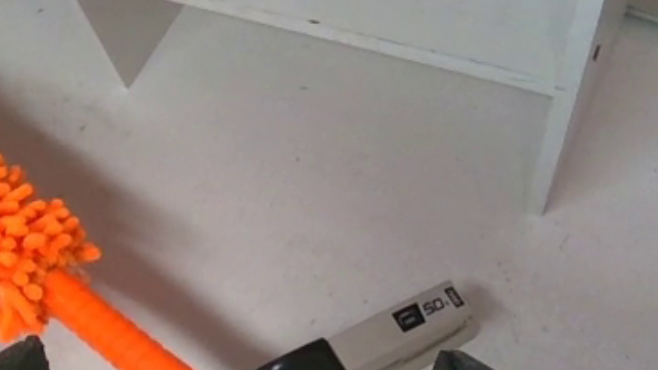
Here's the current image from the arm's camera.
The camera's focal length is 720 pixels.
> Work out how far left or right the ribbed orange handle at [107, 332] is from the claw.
0.070 meters left
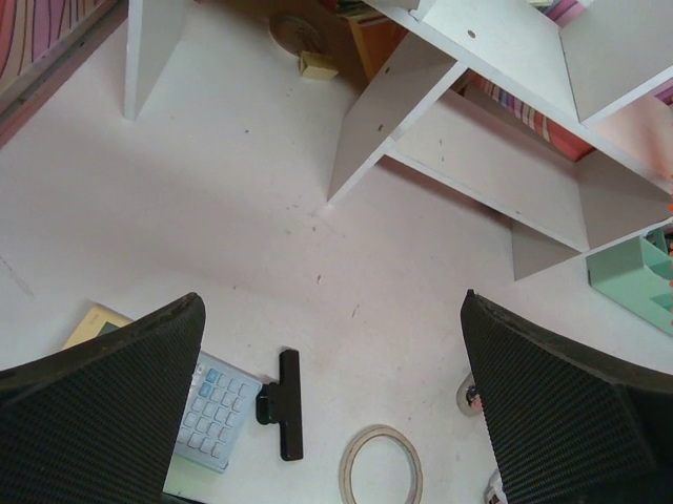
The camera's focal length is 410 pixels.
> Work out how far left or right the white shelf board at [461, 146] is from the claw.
0.148 meters right
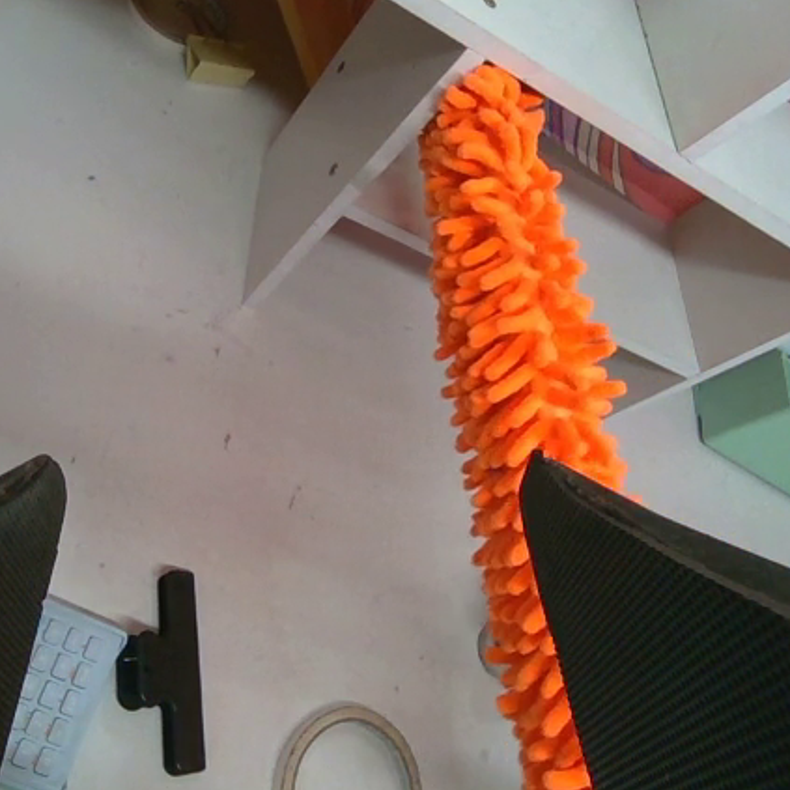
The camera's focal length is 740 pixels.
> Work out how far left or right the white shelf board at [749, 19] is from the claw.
0.228 meters right
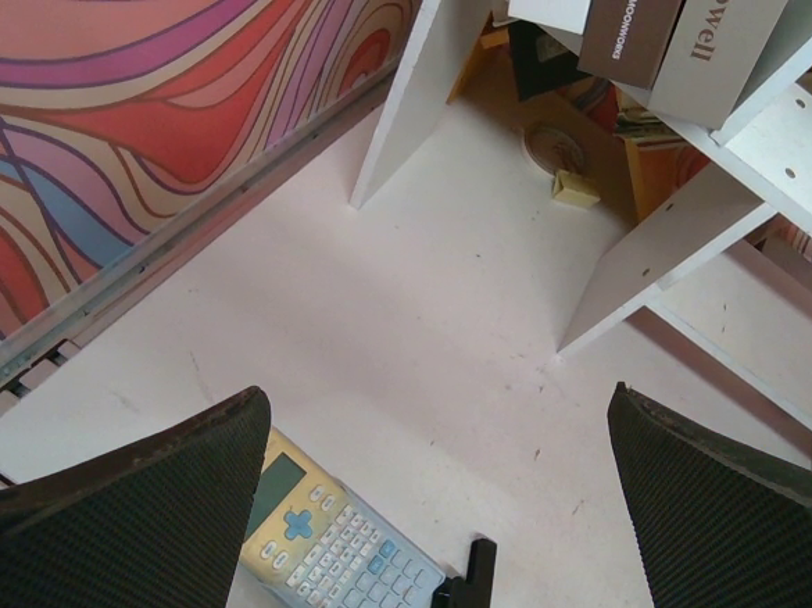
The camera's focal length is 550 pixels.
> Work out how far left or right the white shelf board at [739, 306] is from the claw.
0.257 meters right
